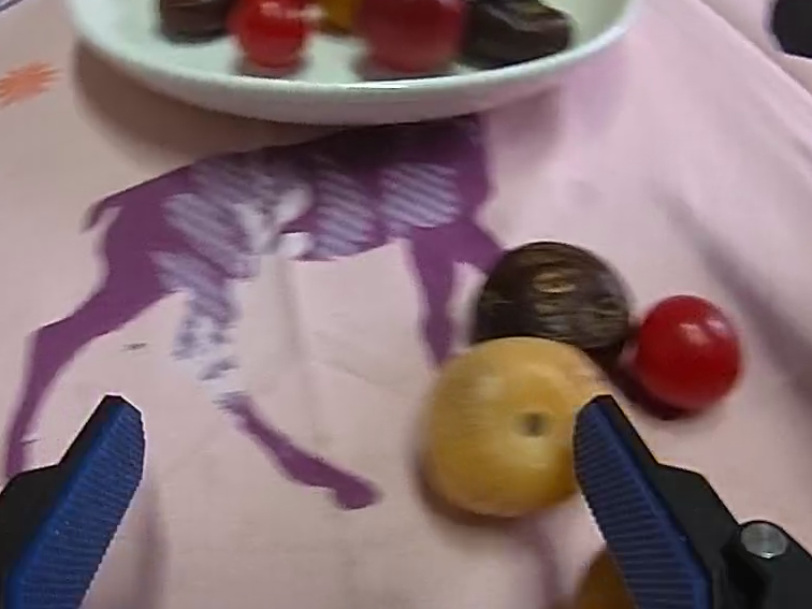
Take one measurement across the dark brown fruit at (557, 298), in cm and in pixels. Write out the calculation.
Real size: about 4.0 cm
Edges: (479, 289), (631, 307)
Size in the image = sqrt((631 - 479)^2 + (307 - 289)^2) = 153 px
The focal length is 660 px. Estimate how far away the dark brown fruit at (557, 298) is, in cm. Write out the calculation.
Distance = focal length * real size / size in the image = 660 * 4.0 / 153 = 17.3 cm
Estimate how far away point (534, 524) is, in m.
0.138
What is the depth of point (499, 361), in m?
0.134
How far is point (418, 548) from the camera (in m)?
0.136
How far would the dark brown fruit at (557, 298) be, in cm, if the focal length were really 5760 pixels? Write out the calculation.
Distance = focal length * real size / size in the image = 5760 * 4.0 / 153 = 150.6 cm
